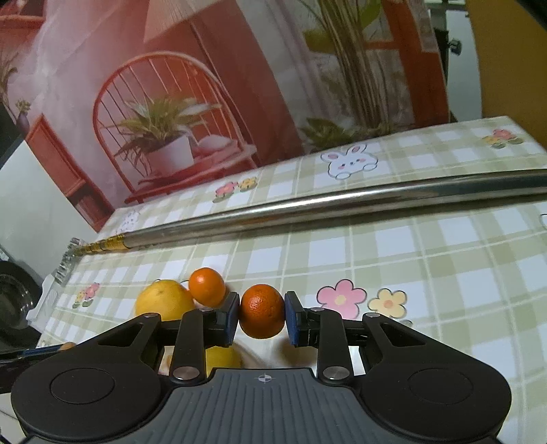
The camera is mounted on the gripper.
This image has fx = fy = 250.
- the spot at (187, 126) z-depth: 0.602 m.
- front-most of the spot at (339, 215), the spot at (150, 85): The spot at (339, 215).
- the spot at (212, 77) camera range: 0.503 m.
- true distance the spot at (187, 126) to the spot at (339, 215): 0.513 m.
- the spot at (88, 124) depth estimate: 0.584 m.
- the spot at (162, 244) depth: 0.394 m.
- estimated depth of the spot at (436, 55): 0.369 m.
